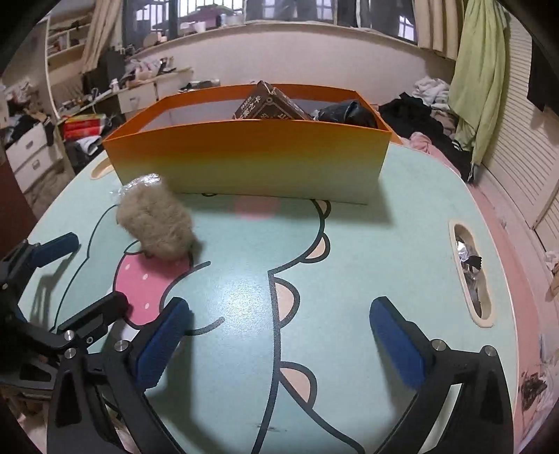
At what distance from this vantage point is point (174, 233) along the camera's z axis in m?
0.115

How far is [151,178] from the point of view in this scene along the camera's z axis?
4.87 inches

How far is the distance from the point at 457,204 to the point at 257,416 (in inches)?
10.34

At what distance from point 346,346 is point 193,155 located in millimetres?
164

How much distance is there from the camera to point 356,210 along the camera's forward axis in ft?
0.548

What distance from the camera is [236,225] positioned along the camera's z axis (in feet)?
0.515

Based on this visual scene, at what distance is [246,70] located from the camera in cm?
111.6

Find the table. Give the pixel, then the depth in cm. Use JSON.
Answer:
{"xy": [384, 251], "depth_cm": 14.1}

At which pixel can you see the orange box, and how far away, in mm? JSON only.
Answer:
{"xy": [252, 159], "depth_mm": 146}

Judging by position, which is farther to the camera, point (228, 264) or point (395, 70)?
point (395, 70)

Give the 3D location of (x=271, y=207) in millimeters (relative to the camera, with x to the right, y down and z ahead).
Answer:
(-6, -24, 168)

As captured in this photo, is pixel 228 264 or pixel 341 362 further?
pixel 228 264

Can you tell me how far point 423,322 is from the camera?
10.6 centimetres

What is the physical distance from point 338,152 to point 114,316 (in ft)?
0.587

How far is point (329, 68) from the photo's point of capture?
101.2 cm

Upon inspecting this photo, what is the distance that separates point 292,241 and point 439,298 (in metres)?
0.113

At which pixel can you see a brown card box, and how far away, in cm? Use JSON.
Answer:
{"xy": [270, 104], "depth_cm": 11.4}

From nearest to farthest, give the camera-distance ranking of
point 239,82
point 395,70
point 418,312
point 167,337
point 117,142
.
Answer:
point 167,337, point 418,312, point 117,142, point 395,70, point 239,82

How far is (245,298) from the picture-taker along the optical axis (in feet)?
0.397

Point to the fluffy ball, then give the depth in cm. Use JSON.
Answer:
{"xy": [157, 221], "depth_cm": 11.3}

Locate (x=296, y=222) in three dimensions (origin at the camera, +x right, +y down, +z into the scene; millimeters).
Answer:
(13, -12, 158)
